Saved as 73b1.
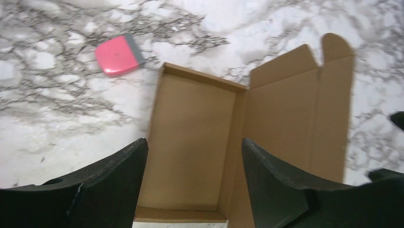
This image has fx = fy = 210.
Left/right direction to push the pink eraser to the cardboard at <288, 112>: right.
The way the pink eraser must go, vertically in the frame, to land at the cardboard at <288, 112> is down.
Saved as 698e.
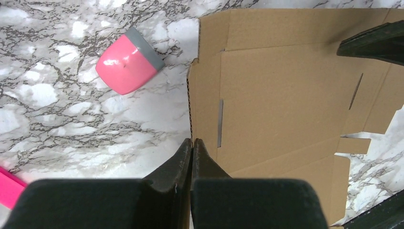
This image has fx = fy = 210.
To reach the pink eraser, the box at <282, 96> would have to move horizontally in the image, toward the left.
